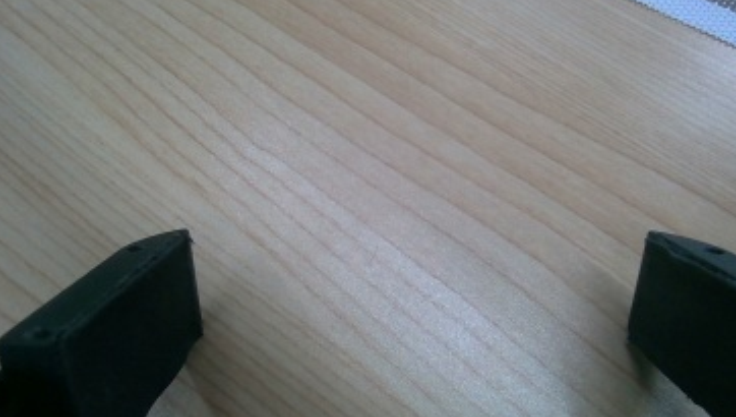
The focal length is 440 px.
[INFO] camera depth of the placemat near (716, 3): 5.6 inches
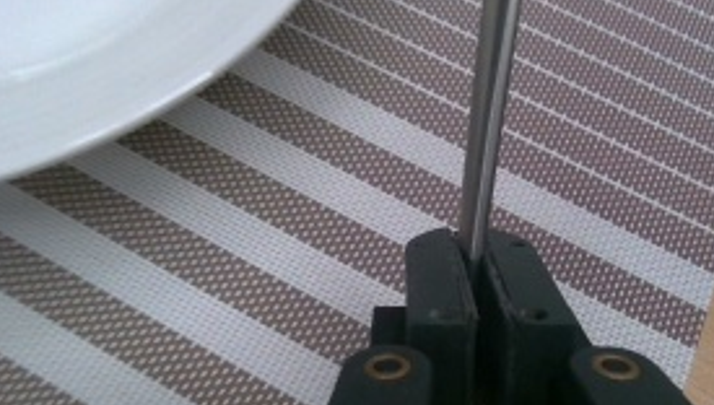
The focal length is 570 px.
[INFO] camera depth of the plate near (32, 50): 6.5 inches
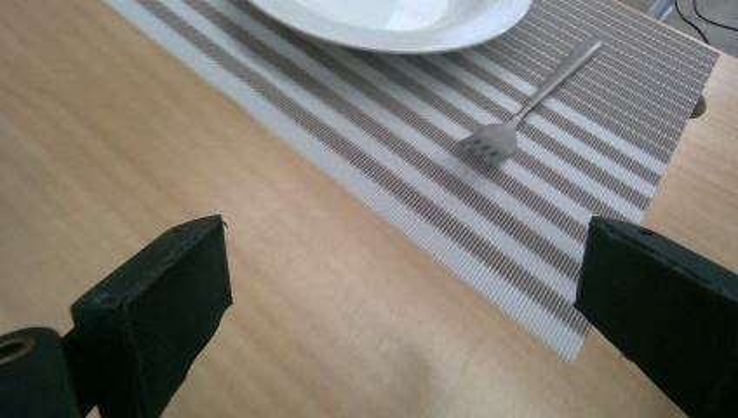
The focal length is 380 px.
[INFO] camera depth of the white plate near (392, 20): 10.5 inches
